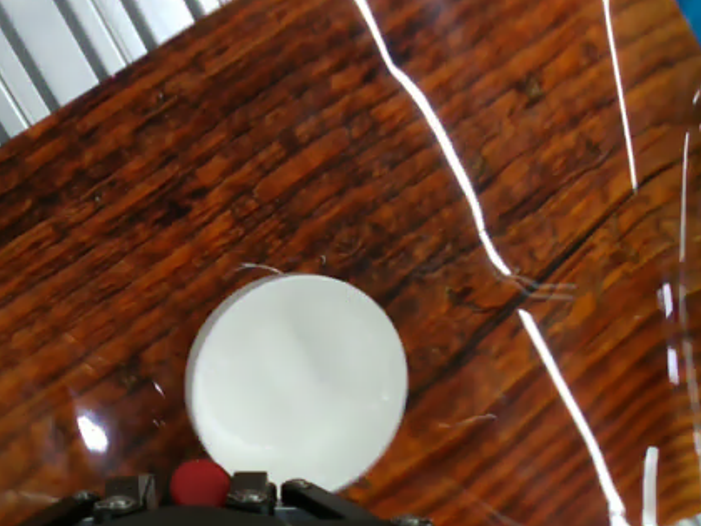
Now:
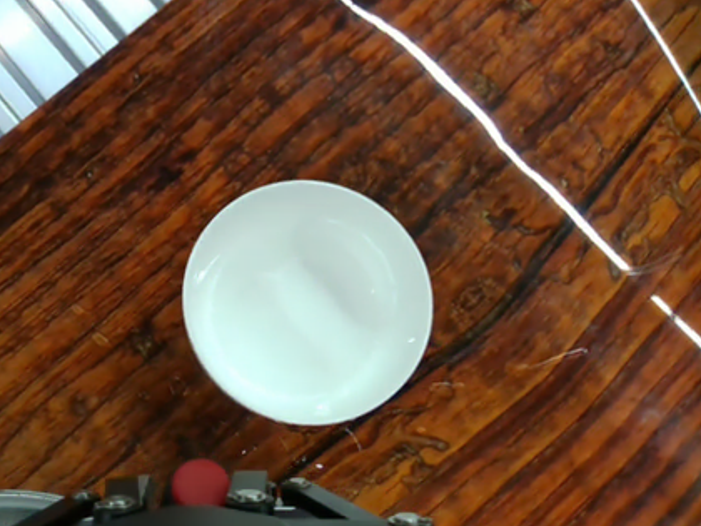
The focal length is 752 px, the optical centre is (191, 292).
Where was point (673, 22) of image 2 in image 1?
[646, 134]
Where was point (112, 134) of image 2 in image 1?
[126, 157]
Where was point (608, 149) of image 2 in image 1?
[560, 243]
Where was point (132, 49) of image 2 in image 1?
[161, 63]
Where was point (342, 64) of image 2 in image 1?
[362, 120]
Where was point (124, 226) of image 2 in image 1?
[125, 258]
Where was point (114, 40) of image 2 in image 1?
[143, 49]
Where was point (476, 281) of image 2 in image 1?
[425, 348]
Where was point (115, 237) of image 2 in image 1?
[115, 269]
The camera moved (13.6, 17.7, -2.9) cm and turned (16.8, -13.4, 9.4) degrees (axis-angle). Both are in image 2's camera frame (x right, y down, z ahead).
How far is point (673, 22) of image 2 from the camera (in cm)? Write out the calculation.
Same point in image 1: (646, 134)
Lens distortion: small
Without the rotation = (646, 134) rotated by (-16.8, 13.4, -9.4) degrees = (886, 250)
Shift in y = 250 - 22 = 228 px
Pixels from centre = 250 - 292 = -42 px
Depth = (focal length * move down - pixels from centre * move ahead) / shift = (752 * 17.7 - (-42) * (-2.9)) / 228 = (13310.4 - 121.8) / 228 = 13188.6 / 228 = 57.8 cm
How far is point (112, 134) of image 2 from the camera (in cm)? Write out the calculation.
Same point in image 1: (126, 157)
Lens distortion: small
Without the rotation = (126, 157) rotated by (-16.8, 13.4, -9.4) degrees = (300, 377)
Shift in y = 377 - 134 = 243 px
Pixels from centre = 377 - 292 = 85 px
Depth = (focal length * move down - pixels from centre * move ahead) / shift = (752 * 17.7 - 85 * (-2.9)) / 243 = (13310.4 - (-246.5)) / 243 = 13556.9 / 243 = 55.8 cm
